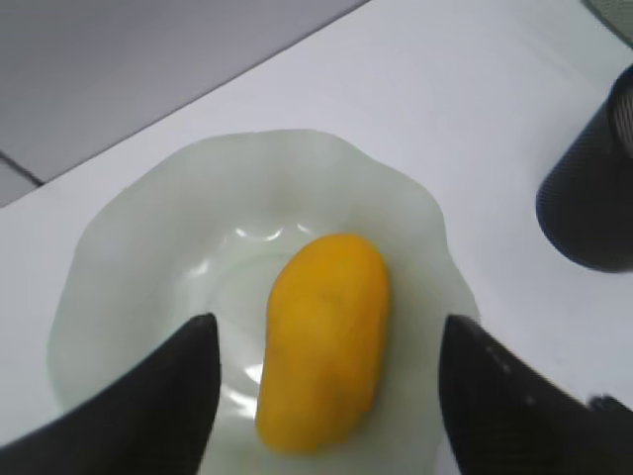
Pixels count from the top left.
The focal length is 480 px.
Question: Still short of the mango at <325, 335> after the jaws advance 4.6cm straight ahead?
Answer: yes

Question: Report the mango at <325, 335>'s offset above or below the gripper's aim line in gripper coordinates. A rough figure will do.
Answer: 6cm down

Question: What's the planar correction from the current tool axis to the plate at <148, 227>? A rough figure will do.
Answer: 10cm to the left; 3cm down

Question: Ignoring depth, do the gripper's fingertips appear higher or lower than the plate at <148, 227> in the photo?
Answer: lower

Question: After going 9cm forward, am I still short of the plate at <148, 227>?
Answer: yes

